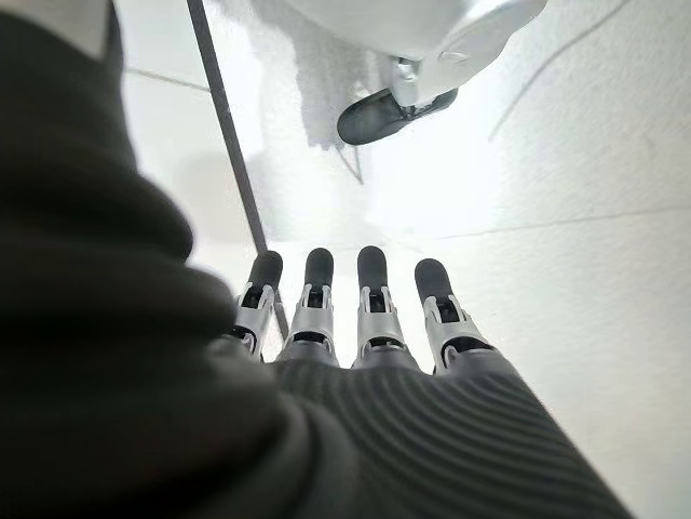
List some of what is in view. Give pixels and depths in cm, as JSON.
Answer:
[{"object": "pale floor", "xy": [561, 249], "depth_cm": 51.7}]

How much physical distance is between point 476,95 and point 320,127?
0.781 ft

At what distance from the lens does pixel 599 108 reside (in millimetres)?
446

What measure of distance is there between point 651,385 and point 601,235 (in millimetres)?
308

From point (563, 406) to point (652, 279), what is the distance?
0.897ft

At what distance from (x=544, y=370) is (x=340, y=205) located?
1.576 feet

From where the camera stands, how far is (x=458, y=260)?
0.558 meters

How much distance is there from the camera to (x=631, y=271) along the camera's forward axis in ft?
1.652

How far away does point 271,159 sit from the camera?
55.5 cm

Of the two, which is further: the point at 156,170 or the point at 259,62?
the point at 259,62

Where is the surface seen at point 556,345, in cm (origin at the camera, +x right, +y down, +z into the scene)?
(42.5, 14.8, 57.0)

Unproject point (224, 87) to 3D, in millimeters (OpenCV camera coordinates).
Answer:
(-154, -289, 530)

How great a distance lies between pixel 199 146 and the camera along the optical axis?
41.9 cm

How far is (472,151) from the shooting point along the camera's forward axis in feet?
1.638

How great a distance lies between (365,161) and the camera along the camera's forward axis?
0.532m

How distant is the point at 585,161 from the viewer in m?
0.470
